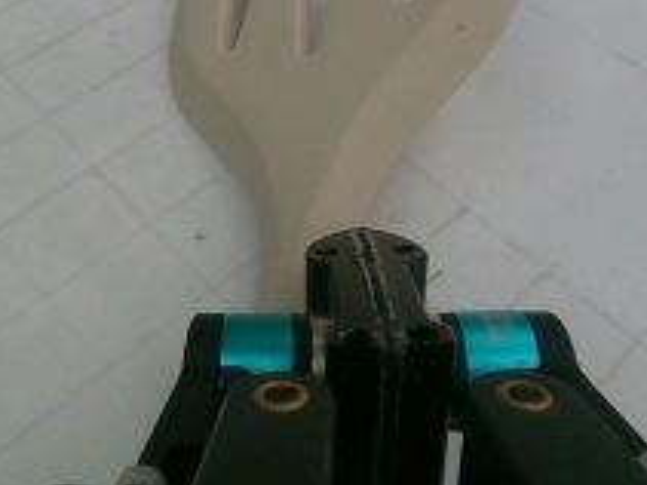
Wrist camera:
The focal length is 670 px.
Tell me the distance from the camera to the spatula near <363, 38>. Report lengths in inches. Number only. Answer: 4.6
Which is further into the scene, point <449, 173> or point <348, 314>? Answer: point <449, 173>
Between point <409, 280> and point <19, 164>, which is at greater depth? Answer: point <19, 164>
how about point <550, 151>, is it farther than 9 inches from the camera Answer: No.
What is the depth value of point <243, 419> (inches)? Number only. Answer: 2.5
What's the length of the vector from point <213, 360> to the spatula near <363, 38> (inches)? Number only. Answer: 2.6
